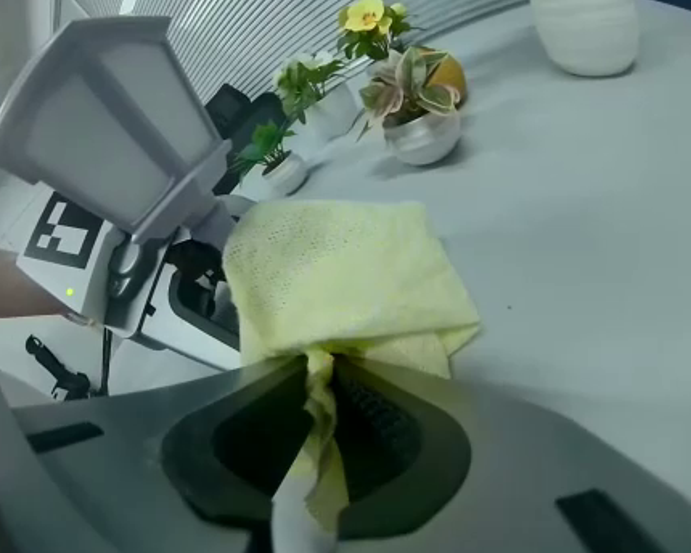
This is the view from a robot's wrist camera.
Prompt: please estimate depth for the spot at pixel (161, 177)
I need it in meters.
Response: about 0.057 m

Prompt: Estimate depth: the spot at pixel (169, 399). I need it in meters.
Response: about 0.058 m

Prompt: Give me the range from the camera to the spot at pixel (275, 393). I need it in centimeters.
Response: about 8.2 cm

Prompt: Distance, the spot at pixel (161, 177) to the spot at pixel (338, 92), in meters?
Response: about 0.357 m

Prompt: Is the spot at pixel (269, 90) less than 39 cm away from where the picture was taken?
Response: no

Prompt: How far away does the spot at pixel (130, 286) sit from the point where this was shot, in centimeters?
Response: about 12.2 cm

